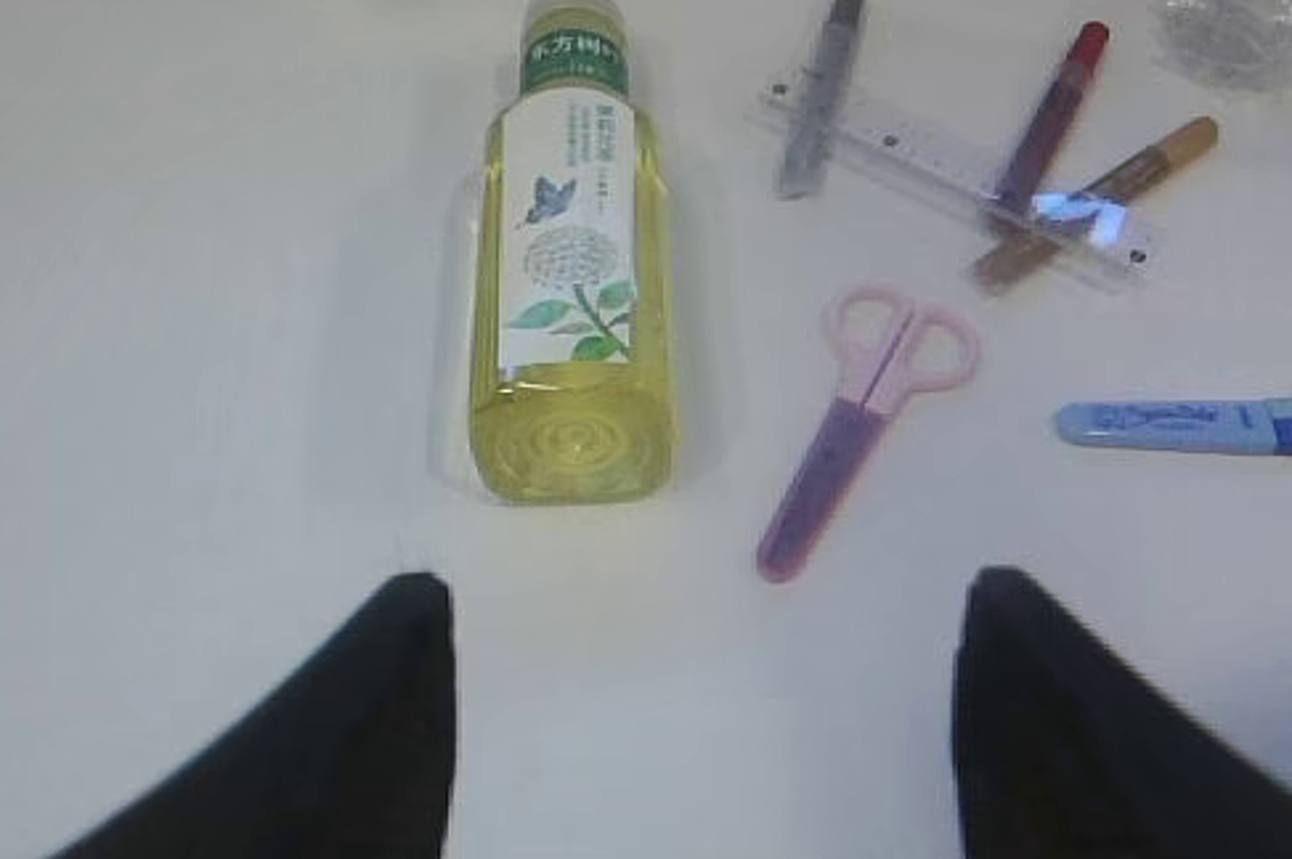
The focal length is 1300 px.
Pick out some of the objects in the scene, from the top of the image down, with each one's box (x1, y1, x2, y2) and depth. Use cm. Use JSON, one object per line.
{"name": "dark red marker", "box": [995, 21, 1109, 215], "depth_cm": 51.0}
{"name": "clear plastic ruler", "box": [759, 69, 1159, 276], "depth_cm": 50.8}
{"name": "brown marker", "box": [971, 117, 1220, 294], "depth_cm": 47.2}
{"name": "pink scissors", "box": [756, 284, 979, 583], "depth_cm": 44.1}

